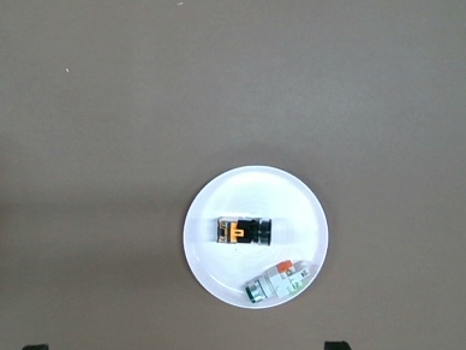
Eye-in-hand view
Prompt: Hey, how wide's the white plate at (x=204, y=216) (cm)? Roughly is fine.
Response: Approx. 19 centimetres.

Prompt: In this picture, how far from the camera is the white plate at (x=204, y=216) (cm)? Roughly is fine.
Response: Approx. 60 centimetres.

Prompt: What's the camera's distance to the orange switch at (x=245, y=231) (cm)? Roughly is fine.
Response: Approx. 57 centimetres.

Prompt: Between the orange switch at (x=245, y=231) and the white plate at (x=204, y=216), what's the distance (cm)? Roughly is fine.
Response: Approx. 6 centimetres.

